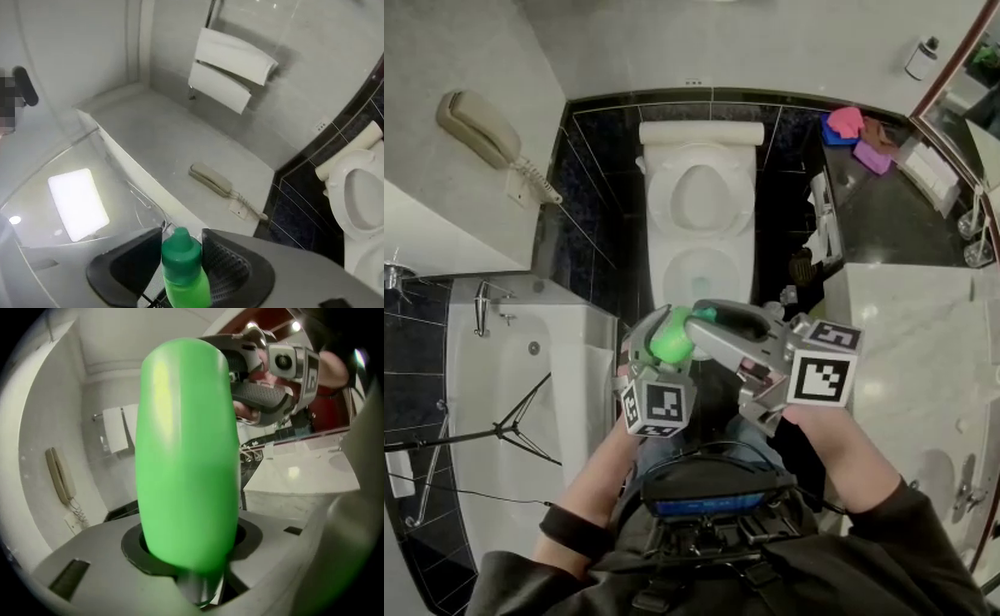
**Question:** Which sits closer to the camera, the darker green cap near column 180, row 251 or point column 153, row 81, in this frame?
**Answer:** the darker green cap near column 180, row 251

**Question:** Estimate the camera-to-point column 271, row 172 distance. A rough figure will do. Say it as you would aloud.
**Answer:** seventy-six centimetres

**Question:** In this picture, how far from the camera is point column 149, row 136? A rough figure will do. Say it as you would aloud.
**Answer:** seventy centimetres

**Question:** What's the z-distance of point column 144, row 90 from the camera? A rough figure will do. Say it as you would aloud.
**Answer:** one hundred centimetres

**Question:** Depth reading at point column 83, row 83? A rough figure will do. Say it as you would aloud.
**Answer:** sixty centimetres

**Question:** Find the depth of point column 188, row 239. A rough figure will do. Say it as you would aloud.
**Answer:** nine centimetres

